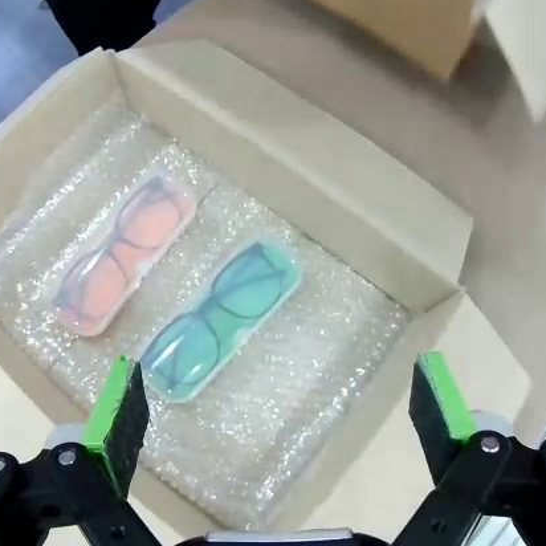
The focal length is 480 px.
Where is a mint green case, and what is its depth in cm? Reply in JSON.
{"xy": [219, 317], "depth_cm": 38.1}
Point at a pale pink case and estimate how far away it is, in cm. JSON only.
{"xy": [125, 252], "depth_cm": 43.3}
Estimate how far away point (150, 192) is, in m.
0.453
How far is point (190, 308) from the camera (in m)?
0.416
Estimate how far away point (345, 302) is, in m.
0.418
